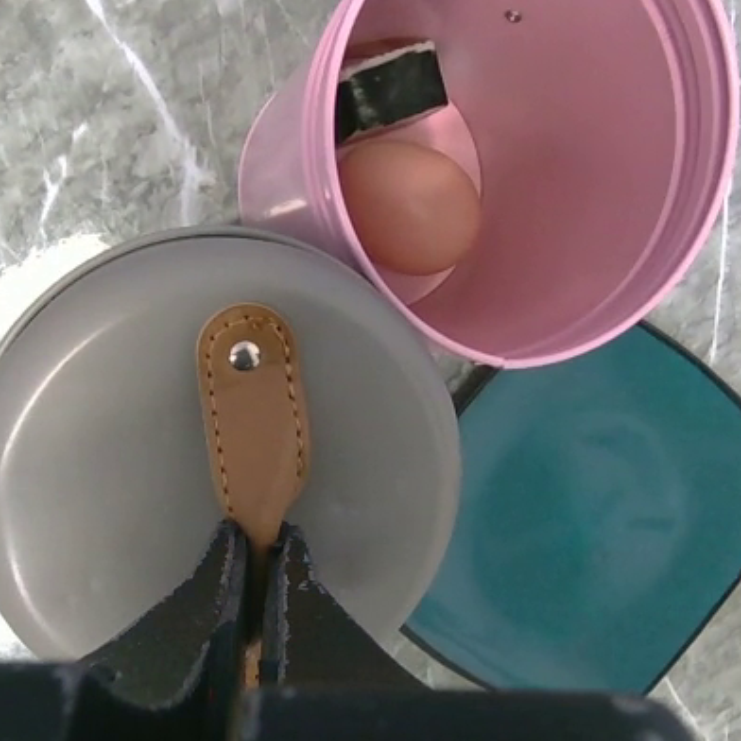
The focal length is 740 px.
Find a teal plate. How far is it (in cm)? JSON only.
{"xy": [603, 503], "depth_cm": 35.9}
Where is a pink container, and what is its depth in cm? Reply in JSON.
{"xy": [624, 163], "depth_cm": 21.1}
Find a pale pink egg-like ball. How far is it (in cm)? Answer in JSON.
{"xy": [409, 203], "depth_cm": 28.0}
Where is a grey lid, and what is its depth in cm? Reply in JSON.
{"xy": [74, 482], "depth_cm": 14.3}
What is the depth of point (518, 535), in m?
0.353
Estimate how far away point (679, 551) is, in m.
0.373
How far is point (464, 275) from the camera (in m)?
0.292
